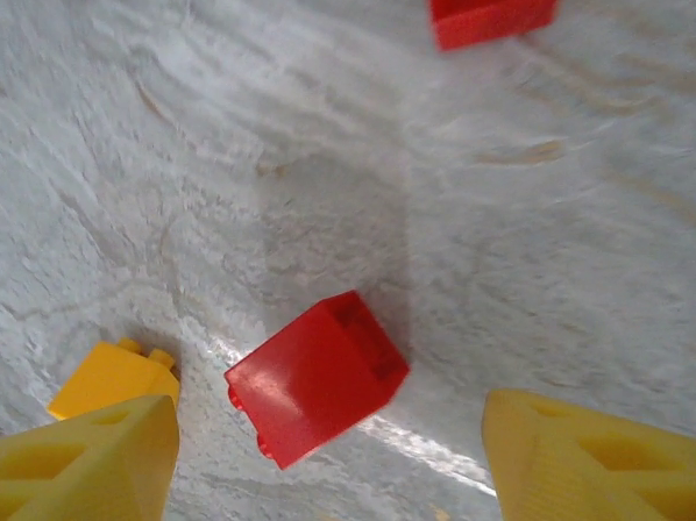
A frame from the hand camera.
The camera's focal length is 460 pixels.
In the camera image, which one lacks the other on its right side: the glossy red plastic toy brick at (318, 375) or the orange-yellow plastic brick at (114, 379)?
the glossy red plastic toy brick
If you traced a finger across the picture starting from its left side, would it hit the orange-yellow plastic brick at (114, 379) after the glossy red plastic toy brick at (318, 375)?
no
